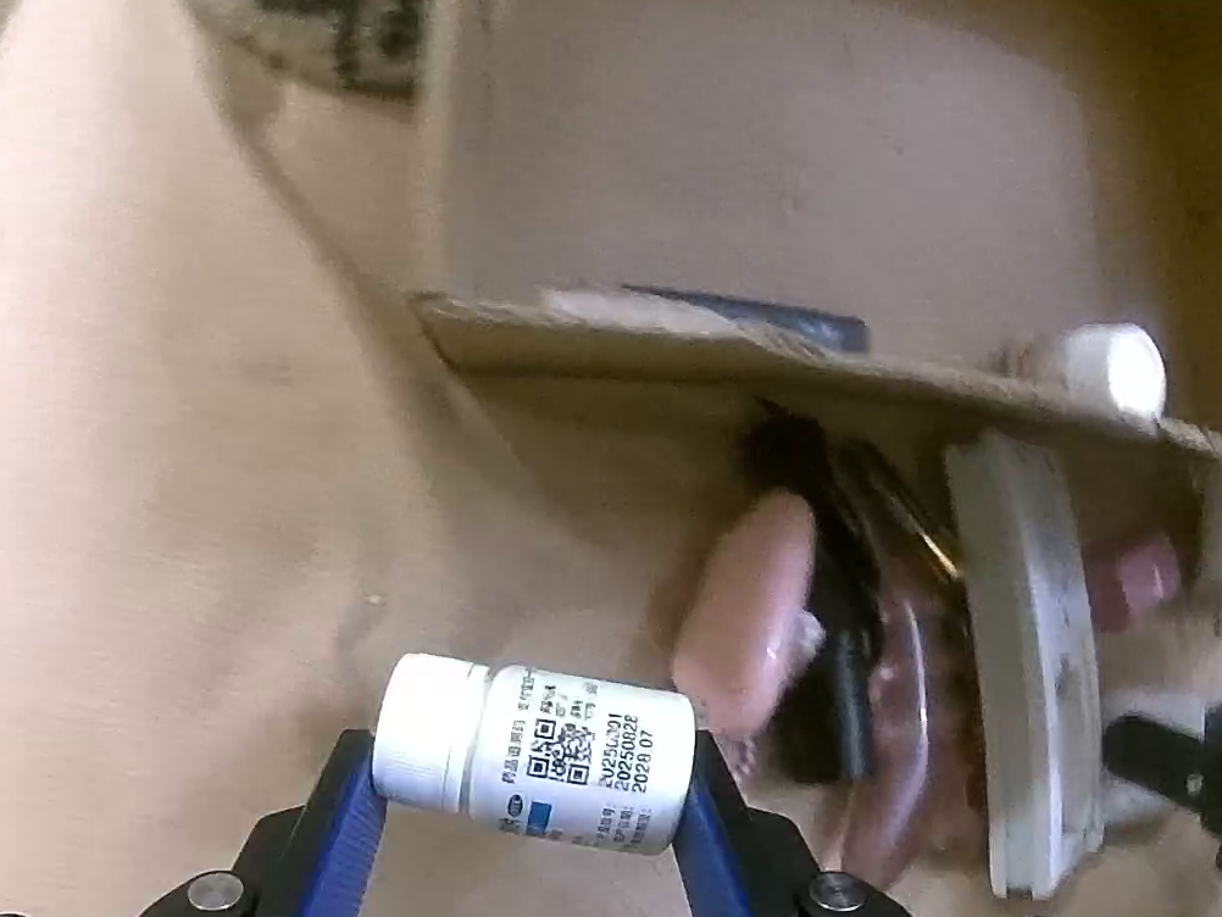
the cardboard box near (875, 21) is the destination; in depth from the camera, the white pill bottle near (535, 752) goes farther
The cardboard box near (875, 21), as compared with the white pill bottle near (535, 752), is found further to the right in the image.
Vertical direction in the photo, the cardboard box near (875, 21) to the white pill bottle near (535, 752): down.
